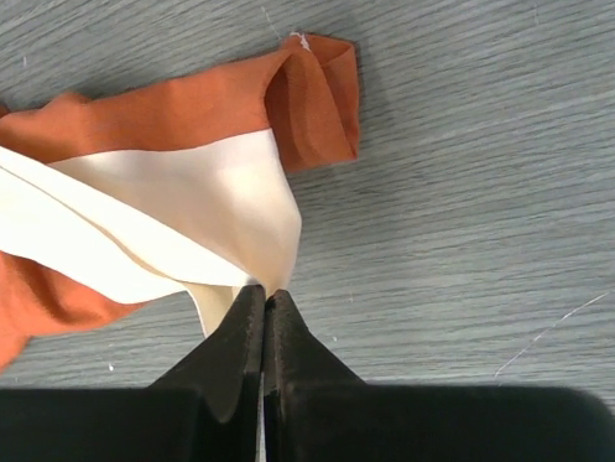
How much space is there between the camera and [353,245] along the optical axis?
19.0cm

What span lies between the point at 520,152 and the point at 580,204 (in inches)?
0.93

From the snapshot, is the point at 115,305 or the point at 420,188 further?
the point at 115,305

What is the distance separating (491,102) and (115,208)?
12.0 cm

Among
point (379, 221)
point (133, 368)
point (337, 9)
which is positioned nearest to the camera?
point (337, 9)

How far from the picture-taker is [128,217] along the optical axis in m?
0.17

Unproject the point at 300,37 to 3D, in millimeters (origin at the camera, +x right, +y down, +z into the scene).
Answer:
(-2, -59, 165)

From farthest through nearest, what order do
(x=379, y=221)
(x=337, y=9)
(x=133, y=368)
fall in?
(x=133, y=368) → (x=379, y=221) → (x=337, y=9)

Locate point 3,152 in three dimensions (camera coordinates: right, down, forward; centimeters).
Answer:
(-10.9, -2.8, 18.5)

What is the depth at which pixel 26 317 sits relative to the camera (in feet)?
0.67

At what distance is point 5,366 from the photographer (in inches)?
10.59

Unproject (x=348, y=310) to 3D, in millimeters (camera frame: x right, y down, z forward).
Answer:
(15, 29, 199)

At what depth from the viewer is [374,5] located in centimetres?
15.9

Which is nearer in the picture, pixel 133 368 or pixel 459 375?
pixel 459 375

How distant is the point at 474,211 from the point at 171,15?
0.390 ft

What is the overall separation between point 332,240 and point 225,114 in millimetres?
57

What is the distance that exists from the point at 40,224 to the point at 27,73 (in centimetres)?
6.5

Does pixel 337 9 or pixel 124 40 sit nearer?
pixel 337 9

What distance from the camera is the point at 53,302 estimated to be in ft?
0.67

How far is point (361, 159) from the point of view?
0.580 feet

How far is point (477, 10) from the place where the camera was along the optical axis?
0.499 feet

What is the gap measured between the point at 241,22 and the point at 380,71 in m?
0.05

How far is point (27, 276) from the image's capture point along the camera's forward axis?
0.648ft
